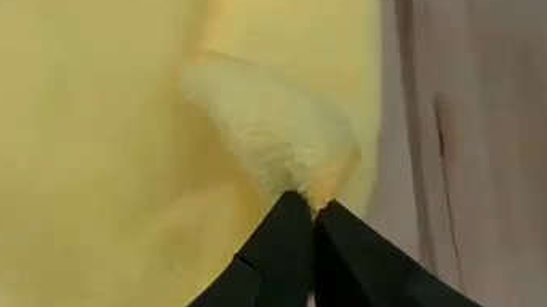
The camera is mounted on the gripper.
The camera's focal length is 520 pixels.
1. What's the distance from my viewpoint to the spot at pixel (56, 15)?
About 189 mm from the camera.
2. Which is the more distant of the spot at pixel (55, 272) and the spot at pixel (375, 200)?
The spot at pixel (375, 200), I'd say.
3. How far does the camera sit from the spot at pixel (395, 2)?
About 251 mm.
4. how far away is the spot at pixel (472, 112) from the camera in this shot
253 mm from the camera.
